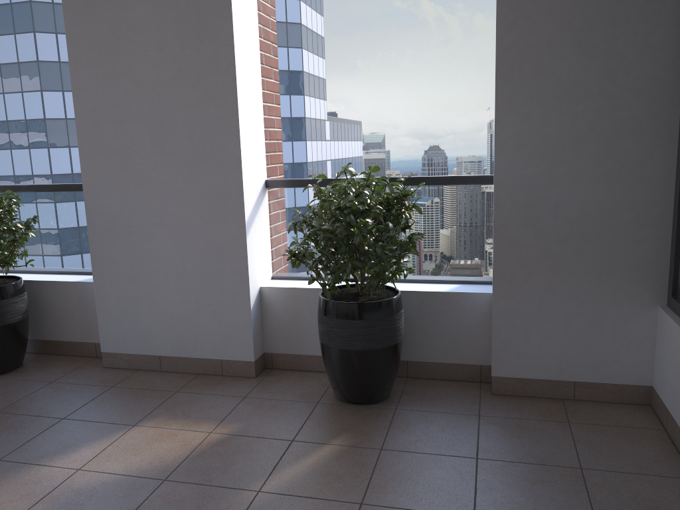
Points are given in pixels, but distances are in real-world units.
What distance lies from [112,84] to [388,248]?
1825mm

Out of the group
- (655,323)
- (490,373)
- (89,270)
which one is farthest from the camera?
(89,270)

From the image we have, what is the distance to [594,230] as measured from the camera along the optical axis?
9.06ft

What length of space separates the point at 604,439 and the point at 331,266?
1427 millimetres

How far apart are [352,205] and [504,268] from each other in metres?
0.87

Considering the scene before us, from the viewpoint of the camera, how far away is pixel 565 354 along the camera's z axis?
2.90m

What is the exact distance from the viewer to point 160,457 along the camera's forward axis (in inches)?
99.1

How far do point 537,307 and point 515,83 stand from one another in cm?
108

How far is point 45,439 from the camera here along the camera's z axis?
107 inches

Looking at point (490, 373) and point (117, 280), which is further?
point (117, 280)

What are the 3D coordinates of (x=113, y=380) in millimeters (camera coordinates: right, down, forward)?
(-1308, 722, 3397)

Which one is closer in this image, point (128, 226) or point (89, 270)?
point (128, 226)

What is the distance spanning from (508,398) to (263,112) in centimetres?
207

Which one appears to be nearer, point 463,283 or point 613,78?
point 613,78

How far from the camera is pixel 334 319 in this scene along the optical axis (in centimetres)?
284

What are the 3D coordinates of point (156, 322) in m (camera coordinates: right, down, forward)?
(-1.07, 0.39, 3.45)

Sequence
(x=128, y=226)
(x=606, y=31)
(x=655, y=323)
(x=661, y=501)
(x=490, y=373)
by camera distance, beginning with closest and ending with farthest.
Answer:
(x=661, y=501) → (x=606, y=31) → (x=655, y=323) → (x=490, y=373) → (x=128, y=226)

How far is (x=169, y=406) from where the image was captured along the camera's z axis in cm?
302

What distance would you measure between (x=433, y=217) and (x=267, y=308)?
3.57 ft

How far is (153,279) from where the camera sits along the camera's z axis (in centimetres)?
340

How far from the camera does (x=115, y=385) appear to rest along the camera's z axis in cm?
332

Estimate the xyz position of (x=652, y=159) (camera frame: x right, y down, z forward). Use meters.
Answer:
(1.40, -0.43, 2.65)

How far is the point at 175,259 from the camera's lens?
3.34 meters
